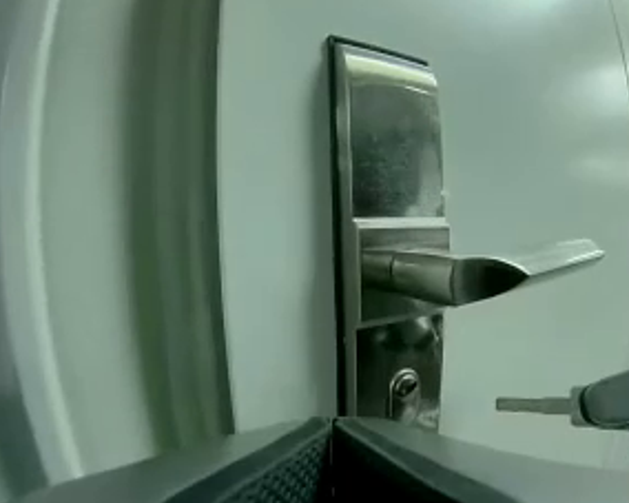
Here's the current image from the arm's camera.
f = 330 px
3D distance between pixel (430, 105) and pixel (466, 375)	18.2 centimeters
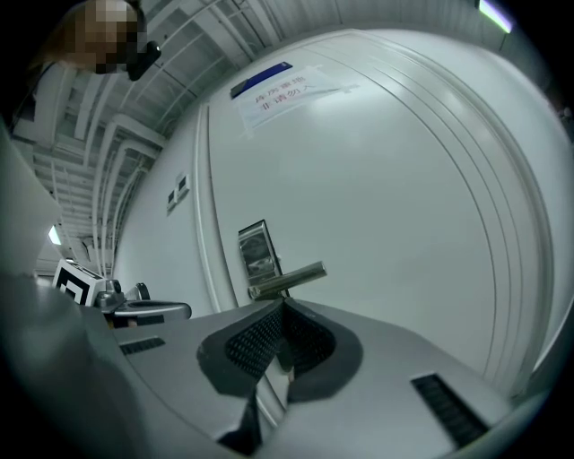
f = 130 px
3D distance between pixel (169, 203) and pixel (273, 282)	69.6 centimeters
